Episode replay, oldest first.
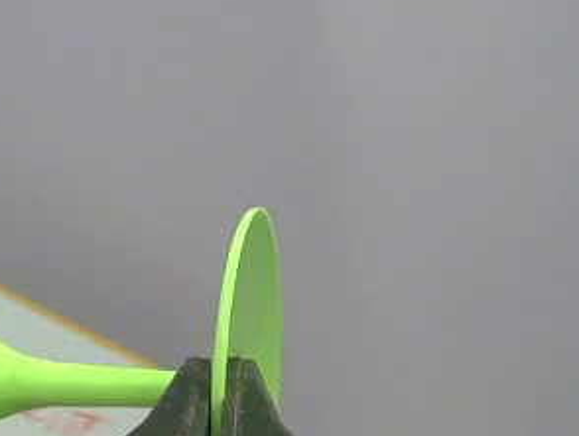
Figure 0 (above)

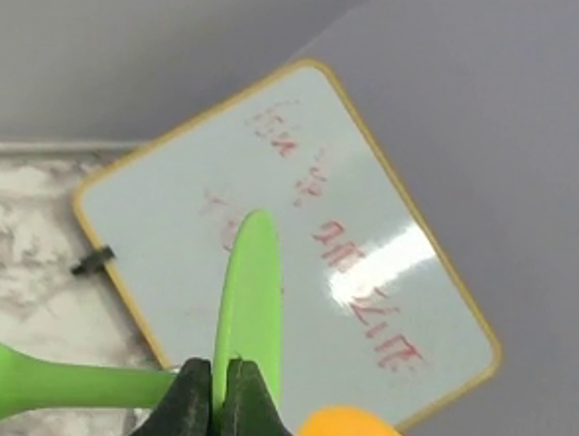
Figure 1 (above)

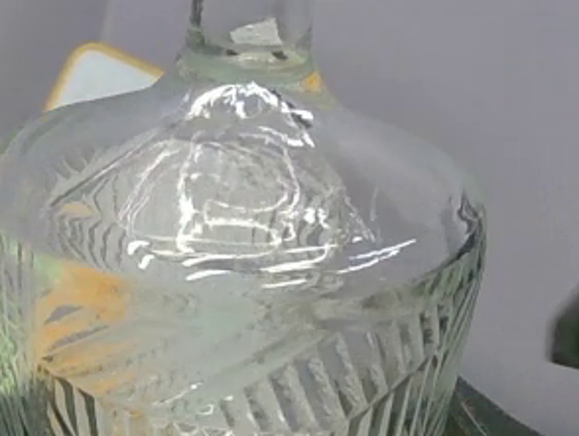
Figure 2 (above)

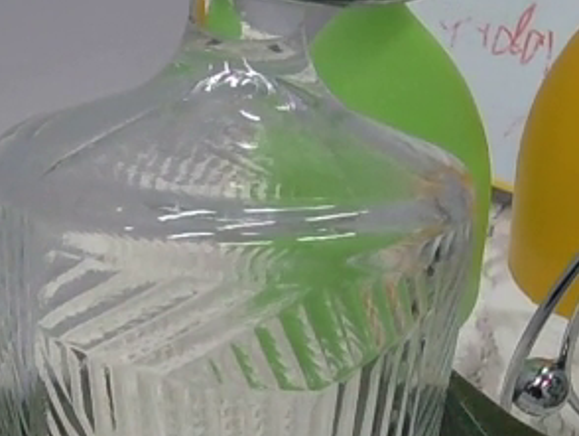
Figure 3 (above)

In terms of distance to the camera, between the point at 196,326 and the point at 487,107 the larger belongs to the point at 487,107.
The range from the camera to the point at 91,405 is 86 mm.
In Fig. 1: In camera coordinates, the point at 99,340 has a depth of 684 mm.
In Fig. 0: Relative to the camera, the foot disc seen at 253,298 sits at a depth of 167 mm.
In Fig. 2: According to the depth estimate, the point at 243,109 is 92 mm from the camera.
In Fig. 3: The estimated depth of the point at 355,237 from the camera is 84 mm.
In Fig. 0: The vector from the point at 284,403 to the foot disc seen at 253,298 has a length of 685 mm.
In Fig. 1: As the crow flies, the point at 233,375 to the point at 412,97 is 746 mm.
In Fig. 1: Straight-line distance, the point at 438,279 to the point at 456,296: 23 mm.
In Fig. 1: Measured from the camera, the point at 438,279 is 728 mm away.
